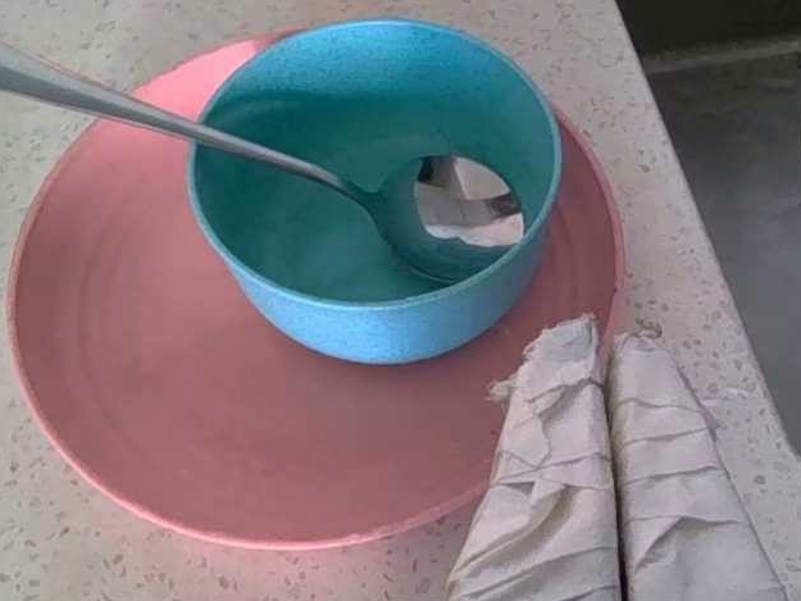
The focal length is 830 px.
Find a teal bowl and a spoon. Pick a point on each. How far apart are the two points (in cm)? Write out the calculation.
Teal bowl: at (372, 94), depth ≈ 29.8 cm
Spoon: at (445, 228), depth ≈ 27.3 cm
Offset across the image ≈ 6.0 cm
Depth offset = 29.8 - 27.3 = 2.5 cm
Total distance = sqrt(offset across the image^2 + depth offset^2) = sqrt(6.0^2 + 2.5^2) = 6.5 cm
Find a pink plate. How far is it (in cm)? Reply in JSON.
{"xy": [274, 446], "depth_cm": 26.6}
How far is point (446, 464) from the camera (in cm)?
26.2
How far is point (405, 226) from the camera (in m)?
0.28
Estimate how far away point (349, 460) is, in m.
0.26
